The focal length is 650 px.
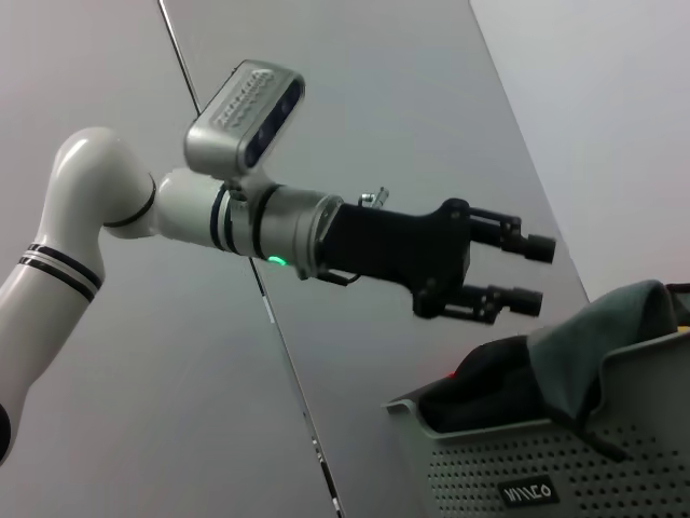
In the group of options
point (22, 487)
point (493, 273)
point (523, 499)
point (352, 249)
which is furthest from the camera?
point (493, 273)

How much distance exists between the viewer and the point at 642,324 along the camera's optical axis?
45.4 centimetres

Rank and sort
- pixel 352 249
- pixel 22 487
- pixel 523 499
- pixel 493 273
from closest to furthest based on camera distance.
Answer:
pixel 352 249
pixel 523 499
pixel 22 487
pixel 493 273

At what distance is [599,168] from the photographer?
77.4 cm

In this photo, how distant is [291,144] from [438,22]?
0.270 metres

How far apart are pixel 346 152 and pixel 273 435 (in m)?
0.349

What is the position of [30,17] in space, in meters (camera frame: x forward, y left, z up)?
(0.773, 0.377, 0.286)

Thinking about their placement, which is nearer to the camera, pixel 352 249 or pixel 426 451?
pixel 352 249

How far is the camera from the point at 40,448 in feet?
2.213

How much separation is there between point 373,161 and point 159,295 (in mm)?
305

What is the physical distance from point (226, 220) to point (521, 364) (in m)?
0.280

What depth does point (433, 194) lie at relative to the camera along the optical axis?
2.713ft

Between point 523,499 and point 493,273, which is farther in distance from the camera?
point 493,273

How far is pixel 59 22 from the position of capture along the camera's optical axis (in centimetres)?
77.9

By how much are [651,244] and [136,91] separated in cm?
62.1

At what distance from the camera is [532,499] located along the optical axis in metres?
0.507

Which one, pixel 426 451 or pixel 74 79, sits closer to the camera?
pixel 426 451

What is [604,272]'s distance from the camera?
31.93 inches

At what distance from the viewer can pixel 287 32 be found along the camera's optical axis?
0.832m

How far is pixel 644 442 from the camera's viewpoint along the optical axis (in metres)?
0.436

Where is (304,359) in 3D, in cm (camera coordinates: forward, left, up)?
(74.1, 5.4, -11.2)

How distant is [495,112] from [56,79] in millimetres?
544

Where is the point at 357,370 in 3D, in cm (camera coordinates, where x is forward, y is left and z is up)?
(75.2, -0.6, -12.6)
